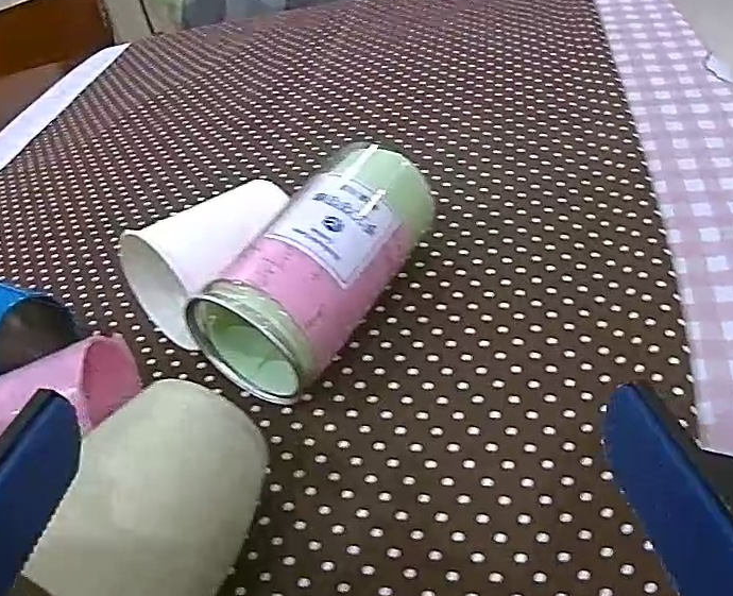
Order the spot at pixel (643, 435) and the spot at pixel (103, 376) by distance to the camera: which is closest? That would be the spot at pixel (643, 435).
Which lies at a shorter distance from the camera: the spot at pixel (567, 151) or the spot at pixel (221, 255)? the spot at pixel (221, 255)
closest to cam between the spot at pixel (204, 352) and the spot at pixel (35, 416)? the spot at pixel (35, 416)
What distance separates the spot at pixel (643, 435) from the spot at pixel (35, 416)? They're about 9.9cm apart.
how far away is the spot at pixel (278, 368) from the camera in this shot The spot at pixel (278, 368) sits about 31.8cm away.
